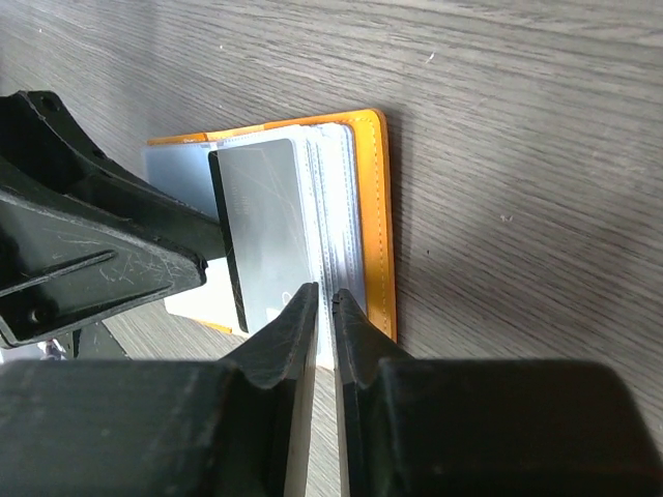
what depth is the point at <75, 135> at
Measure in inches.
7.6 in
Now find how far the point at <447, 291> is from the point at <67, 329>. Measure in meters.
0.151 m
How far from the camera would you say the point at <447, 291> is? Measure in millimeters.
133 mm
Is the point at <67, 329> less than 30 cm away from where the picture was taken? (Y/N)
Y
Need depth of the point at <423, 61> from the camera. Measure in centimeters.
12.3 cm
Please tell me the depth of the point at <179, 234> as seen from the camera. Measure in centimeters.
18.9 cm
